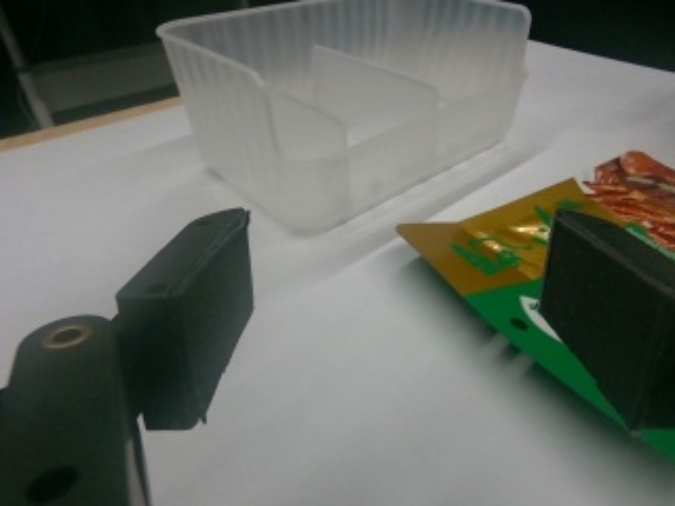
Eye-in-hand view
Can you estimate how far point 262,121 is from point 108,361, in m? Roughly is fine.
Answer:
0.18
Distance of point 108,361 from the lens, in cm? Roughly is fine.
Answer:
7
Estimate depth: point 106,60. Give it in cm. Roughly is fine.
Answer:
156
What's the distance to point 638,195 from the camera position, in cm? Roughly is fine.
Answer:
28
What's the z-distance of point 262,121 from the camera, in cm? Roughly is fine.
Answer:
23
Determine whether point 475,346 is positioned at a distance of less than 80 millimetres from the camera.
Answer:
No.
